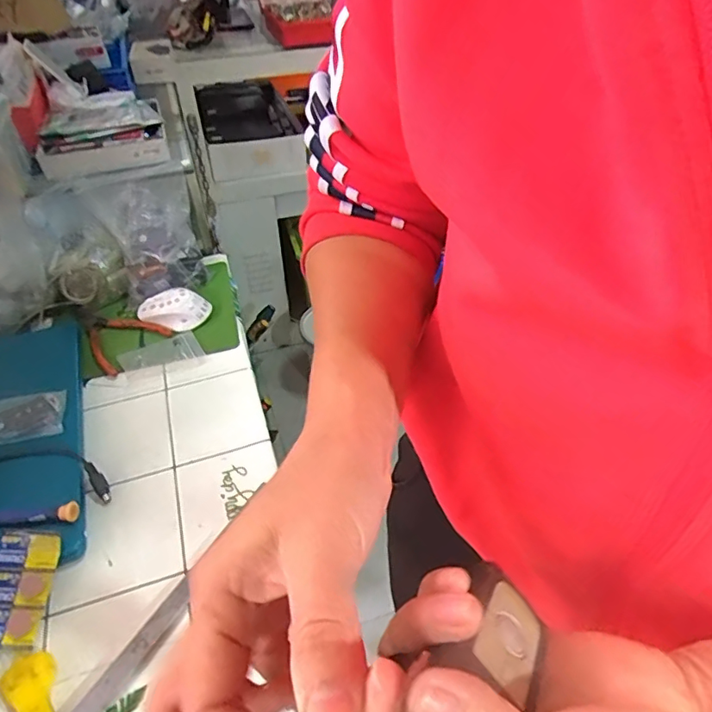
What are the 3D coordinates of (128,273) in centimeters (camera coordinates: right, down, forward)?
(-31.2, -11.3, 71.2)

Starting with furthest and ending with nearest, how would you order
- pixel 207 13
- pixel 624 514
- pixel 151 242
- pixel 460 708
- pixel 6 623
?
pixel 207 13 → pixel 151 242 → pixel 6 623 → pixel 624 514 → pixel 460 708

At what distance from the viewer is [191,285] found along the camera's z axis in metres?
0.75

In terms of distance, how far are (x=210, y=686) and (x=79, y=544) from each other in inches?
15.49

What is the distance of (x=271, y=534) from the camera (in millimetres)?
170

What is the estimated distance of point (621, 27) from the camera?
129 millimetres

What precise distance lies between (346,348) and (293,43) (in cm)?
107.1

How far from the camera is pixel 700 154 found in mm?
128

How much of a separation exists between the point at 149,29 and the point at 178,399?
873mm

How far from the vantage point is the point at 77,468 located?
1.729 feet

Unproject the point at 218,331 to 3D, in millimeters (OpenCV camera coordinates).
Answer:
(-186, -33, 703)

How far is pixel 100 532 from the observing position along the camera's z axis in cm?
49.6

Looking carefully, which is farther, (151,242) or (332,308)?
(151,242)

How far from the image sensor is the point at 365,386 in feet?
0.71

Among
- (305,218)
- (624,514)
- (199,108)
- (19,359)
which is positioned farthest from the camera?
(199,108)

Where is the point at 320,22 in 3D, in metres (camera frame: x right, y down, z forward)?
(-0.075, -0.701, 1.094)

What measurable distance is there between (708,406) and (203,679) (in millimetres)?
175

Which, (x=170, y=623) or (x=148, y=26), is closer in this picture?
(x=170, y=623)

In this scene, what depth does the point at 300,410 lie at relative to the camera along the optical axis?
60.64 inches

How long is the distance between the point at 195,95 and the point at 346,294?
1082 mm

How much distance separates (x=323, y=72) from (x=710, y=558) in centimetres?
28.5

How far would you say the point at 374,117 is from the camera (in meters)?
0.26
